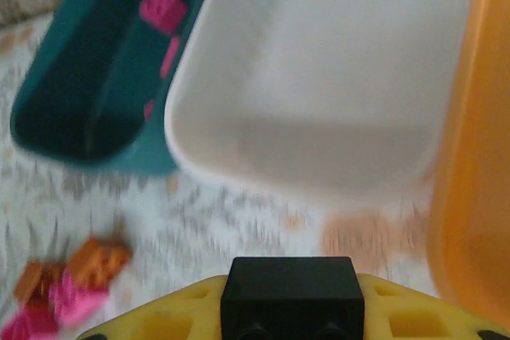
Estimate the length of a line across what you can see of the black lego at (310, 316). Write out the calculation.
True span ≈ 2.8 cm
Opposite edges: (221, 316), (364, 316)
Span in the image = 364 - 221 = 143 px
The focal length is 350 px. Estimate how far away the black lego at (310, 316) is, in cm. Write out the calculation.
Depth = focal length × true span / span in the image = 350 × 2.8 / 143 = 6.9 cm
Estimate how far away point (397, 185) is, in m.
0.210
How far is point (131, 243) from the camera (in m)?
0.277
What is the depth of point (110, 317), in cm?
26.4
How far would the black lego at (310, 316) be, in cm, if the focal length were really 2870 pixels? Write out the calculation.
Depth = focal length × true span / span in the image = 2870 × 2.8 / 143 = 56.2 cm
